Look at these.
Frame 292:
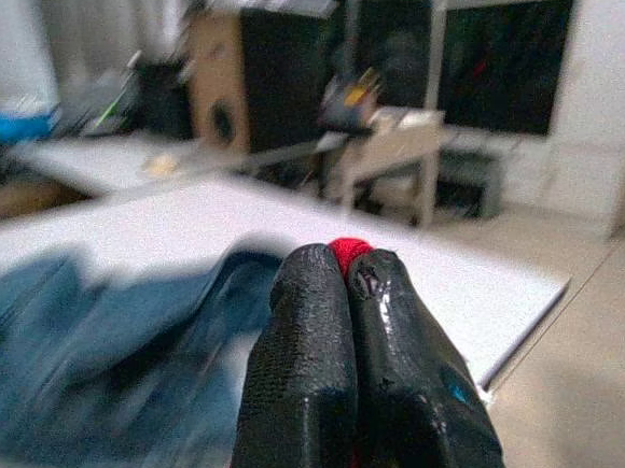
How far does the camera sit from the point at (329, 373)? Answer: 5.9 cm.
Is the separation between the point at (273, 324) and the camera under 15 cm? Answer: Yes.
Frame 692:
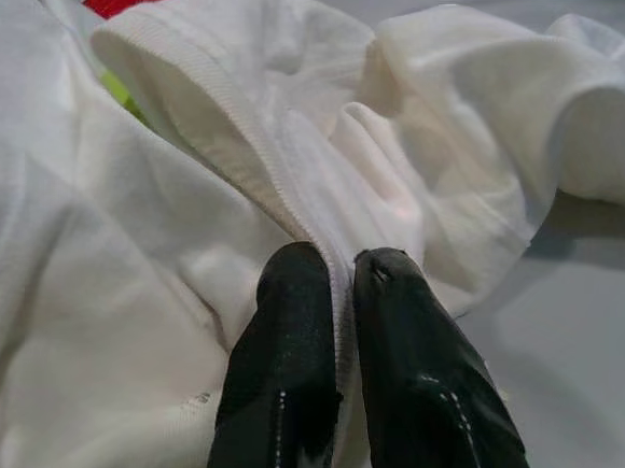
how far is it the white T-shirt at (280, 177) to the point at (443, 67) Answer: 6.9 cm.
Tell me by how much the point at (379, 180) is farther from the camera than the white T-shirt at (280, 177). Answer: 2.9 cm.
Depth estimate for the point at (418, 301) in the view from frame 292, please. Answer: 7.4 cm.
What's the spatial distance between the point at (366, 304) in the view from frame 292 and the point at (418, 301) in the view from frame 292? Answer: 0.9 cm.
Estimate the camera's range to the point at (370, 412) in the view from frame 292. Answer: 6.1 cm.
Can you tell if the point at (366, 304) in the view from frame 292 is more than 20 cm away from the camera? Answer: No.
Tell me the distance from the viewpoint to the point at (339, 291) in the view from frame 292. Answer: 7.5 cm.
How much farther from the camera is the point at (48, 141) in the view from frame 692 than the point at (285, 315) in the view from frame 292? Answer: 3.4 cm.
